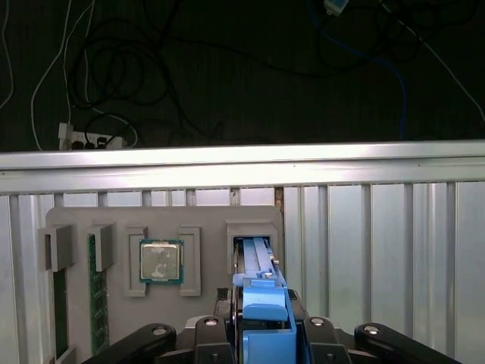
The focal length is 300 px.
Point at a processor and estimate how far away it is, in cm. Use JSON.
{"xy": [160, 262], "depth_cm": 25.2}
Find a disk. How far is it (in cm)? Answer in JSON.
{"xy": [255, 254], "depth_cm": 19.4}
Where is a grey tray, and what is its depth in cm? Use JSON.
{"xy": [205, 220], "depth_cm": 26.3}
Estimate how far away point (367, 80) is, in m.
1.097
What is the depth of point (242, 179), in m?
0.271
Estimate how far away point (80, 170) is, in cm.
26.8
